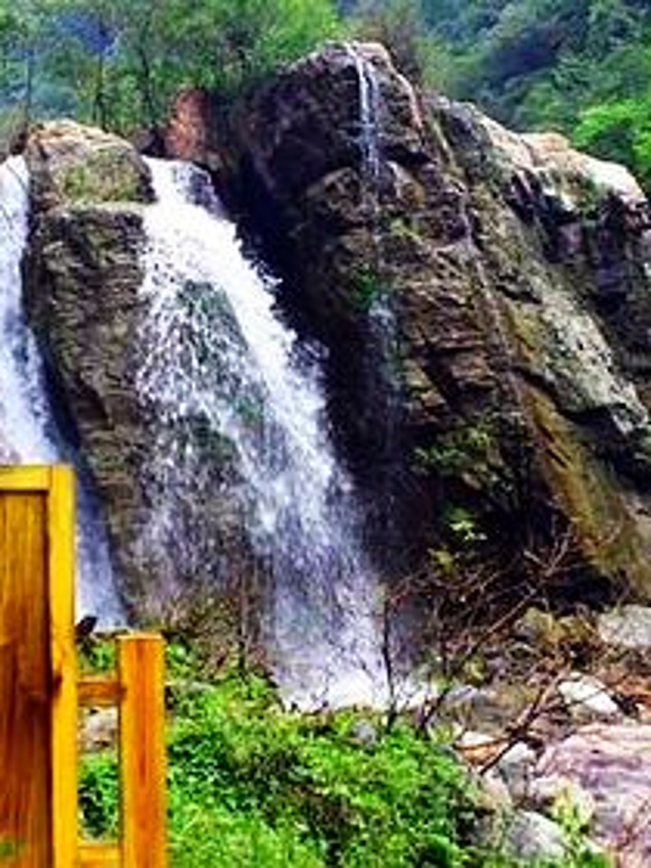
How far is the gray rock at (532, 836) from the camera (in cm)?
568.8
